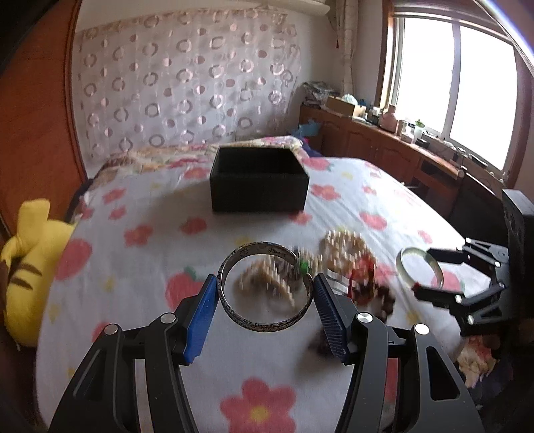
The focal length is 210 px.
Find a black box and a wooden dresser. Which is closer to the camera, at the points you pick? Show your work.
Black box: pixel (249, 179), depth ≈ 24.7 cm
Wooden dresser: pixel (414, 166), depth ≈ 108.5 cm
Comparison: 24.7 < 108.5
Answer: black box
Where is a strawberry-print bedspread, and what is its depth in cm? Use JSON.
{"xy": [145, 244], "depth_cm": 22.0}
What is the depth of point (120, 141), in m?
1.513
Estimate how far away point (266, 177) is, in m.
0.246
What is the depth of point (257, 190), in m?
0.257
